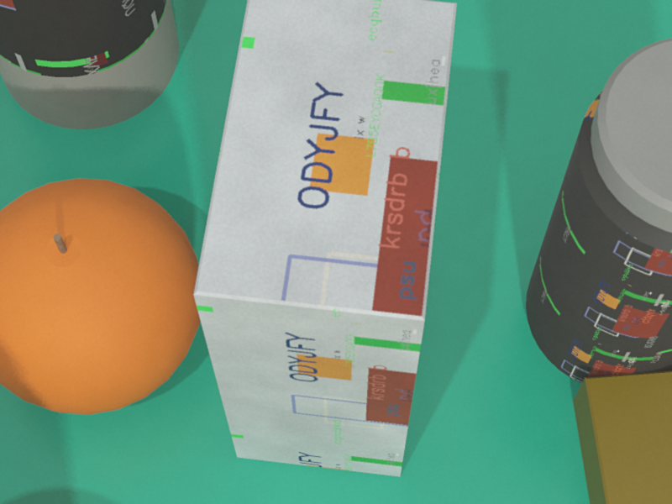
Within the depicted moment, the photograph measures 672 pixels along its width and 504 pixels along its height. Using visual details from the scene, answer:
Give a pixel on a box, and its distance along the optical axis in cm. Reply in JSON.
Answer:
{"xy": [326, 228], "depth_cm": 34.4}

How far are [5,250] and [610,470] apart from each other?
0.219 metres

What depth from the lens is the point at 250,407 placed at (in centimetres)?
42.0

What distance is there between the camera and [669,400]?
0.457m

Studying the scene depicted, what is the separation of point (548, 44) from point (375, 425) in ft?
0.693

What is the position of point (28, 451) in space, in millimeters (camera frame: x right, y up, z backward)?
(-114, -74, -479)

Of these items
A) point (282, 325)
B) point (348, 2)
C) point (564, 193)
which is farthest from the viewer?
point (564, 193)

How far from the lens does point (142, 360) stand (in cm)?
43.6

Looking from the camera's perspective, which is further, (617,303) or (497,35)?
(497,35)

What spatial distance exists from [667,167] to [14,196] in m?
0.275

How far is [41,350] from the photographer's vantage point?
426mm

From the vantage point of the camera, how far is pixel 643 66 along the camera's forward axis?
37.5 cm

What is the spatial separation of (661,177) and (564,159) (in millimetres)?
171

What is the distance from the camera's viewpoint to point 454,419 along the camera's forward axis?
484mm

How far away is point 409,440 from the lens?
48.0 centimetres

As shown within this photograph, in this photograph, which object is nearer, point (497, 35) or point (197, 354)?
point (197, 354)

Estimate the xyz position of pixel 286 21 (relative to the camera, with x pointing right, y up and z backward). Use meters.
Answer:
(-0.014, 0.066, -0.371)

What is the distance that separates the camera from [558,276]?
436 mm
